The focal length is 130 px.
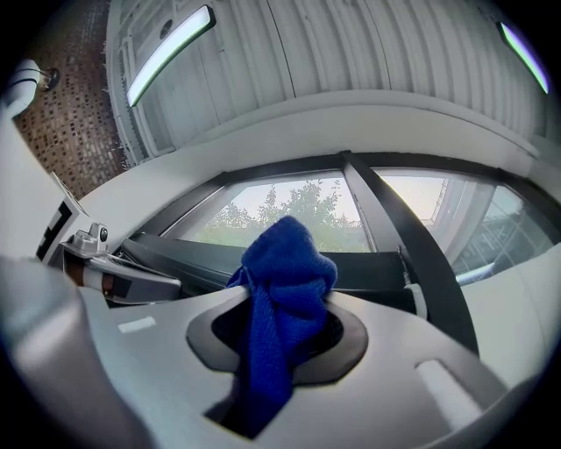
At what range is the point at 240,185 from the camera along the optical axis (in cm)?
100.4

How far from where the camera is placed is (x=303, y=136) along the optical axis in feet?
2.392

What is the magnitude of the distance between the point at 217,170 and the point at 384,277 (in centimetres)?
117.6

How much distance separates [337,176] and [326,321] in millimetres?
760

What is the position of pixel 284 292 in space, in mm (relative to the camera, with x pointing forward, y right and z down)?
(71, 2, 40)

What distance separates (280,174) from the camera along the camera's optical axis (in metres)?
0.888

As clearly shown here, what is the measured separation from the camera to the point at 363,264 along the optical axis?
0.150 metres

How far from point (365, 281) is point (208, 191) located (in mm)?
995

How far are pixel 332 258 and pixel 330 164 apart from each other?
0.759 meters

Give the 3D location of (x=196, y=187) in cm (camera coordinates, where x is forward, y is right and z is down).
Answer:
(78.8, -56.1, -23.5)

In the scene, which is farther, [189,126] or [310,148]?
[189,126]

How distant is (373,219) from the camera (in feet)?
0.874

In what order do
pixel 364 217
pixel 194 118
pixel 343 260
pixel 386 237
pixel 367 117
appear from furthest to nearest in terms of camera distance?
pixel 194 118 → pixel 367 117 → pixel 364 217 → pixel 386 237 → pixel 343 260

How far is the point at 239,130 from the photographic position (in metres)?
0.794

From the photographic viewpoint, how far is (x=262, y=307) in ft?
0.231

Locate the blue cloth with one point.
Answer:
(286, 263)

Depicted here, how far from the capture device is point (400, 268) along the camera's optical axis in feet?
0.417

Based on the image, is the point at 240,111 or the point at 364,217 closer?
the point at 364,217
